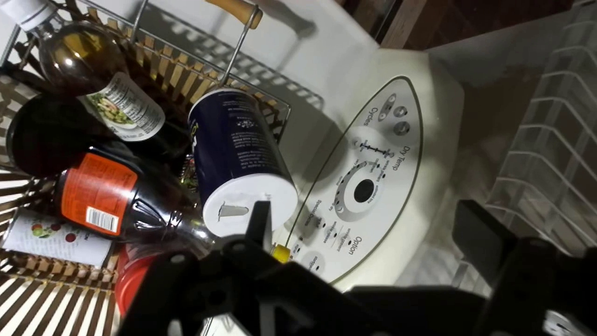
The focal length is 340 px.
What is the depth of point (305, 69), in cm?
49.6
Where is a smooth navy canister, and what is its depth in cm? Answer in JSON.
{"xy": [240, 154], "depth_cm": 29.5}
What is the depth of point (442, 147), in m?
0.45
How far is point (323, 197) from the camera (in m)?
0.48
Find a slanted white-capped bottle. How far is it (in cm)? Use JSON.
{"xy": [100, 86], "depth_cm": 30.5}
